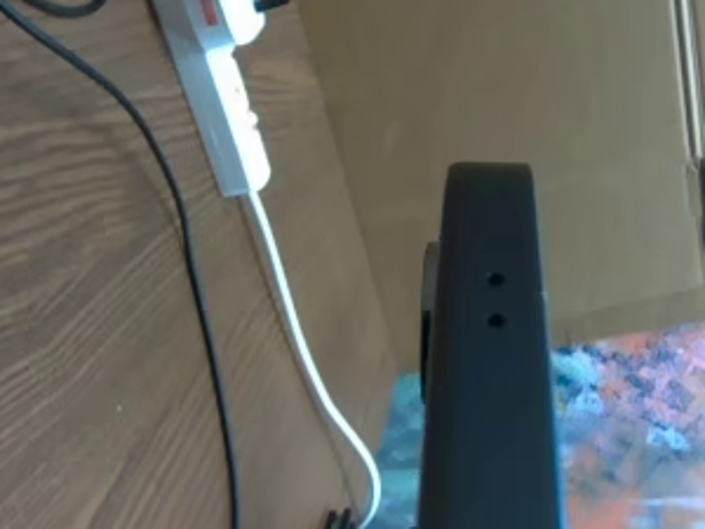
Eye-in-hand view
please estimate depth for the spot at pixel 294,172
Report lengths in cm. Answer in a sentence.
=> The camera is separated from the spot at pixel 294,172 by 77.5 centimetres.
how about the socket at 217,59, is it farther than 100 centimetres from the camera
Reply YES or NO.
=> NO
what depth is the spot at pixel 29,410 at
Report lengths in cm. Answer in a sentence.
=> The z-distance from the camera to the spot at pixel 29,410 is 34.3 centimetres.
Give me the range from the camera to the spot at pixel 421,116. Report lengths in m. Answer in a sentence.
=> Looking through the camera, the spot at pixel 421,116 is about 0.950 metres away.
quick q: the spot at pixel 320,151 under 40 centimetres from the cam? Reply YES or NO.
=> NO
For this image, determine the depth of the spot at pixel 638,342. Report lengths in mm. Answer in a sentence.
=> From the viewpoint of this photo, the spot at pixel 638,342 is 1011 millimetres away.
